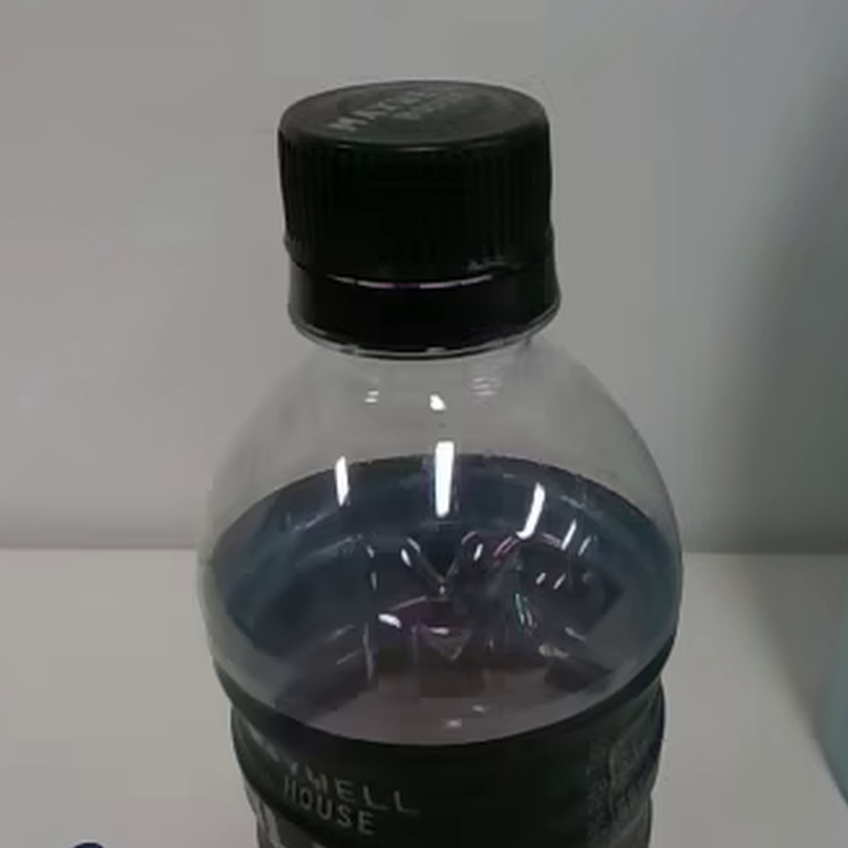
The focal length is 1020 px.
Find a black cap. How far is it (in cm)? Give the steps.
Position in the image: (387, 219)
Opposite edges: (287, 223), (549, 210)
Size in the image = sqrt((549 - 287)^2 + (223 - 210)^2) = 262 px
Real size: about 2.9 cm
Depth = focal length * real size / size in the image = 1020 * 2.9 / 262 = 11.3 cm
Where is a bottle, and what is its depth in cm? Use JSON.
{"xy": [439, 615], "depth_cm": 12.0}
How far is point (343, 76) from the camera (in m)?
0.280
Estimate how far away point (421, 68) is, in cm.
27.8
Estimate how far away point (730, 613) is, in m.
0.337
